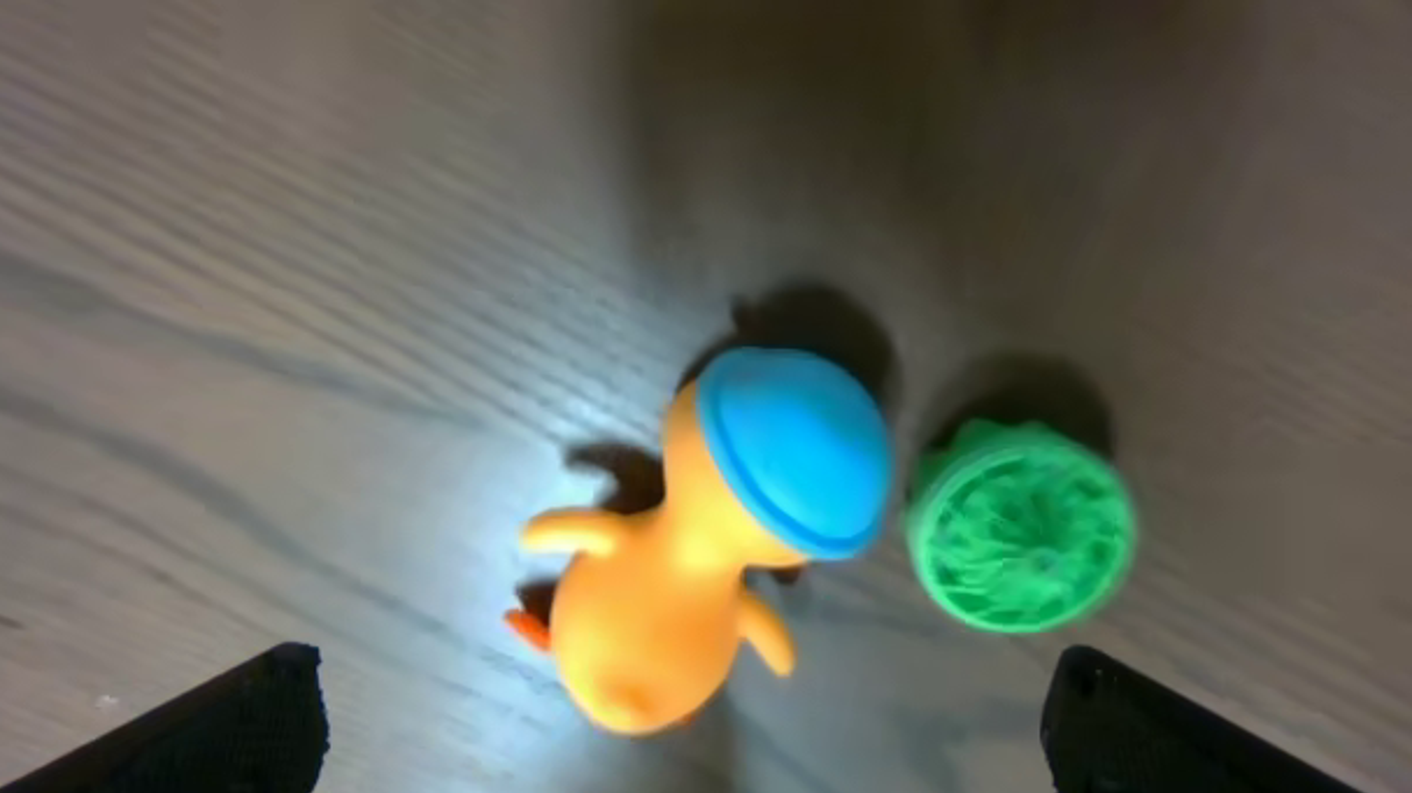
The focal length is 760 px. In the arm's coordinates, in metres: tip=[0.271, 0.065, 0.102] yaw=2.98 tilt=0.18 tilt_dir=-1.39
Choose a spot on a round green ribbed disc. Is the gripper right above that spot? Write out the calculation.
Round green ribbed disc: at (1022, 533)
Spot straight below the gripper: (690, 475)
Error right in the picture ~ 0.080 m
Error up in the picture ~ -0.016 m
Picture right, in the arm's axes = (cos(yaw), sin(yaw)) = (cos(2.98), sin(2.98)) = (-0.987, 0.161)
Picture up, in the arm's axes = (-sin(yaw), cos(yaw)) = (-0.161, -0.987)
Move = error right * picture right + error up * picture up = 0.080 * (-0.987, 0.161) + (-0.016) * (-0.161, -0.987) = (-0.076, 0.029) m
Goal = tip + move = (0.271, 0.065) + (-0.076, 0.029) = (0.195, 0.094) m
Distance to move = sqrt((-0.076)**2 + 0.029**2) = 0.081 m
Lined up (within 0.02 m)? 0.081 >= 0.02, so no
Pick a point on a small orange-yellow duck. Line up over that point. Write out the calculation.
Small orange-yellow duck: at (778, 468)
Spot straight below the gripper: (690, 475)
Error right in the picture ~ 0.018 m
Error up in the picture ~ 0.006 m
Picture right, in the arm's axes = (cos(yaw), sin(yaw)) = (cos(2.98), sin(2.98)) = (-0.987, 0.161)
Picture up, in the arm's axes = (-sin(yaw), cos(yaw)) = (-0.161, -0.987)
Move = error right * picture right + error up * picture up = 0.018 * (-0.987, 0.161) + 0.006 * (-0.161, -0.987) = (-0.019, -0.003) m
Goal = tip + move = (0.271, 0.065) + (-0.019, -0.003) = (0.252, 0.062) m
Distance to move = sqrt((-0.019)**2 + (-0.003)**2) = 0.019 m
Lined up to begin with (within 0.02 m)? 0.019 < 0.02, so yes
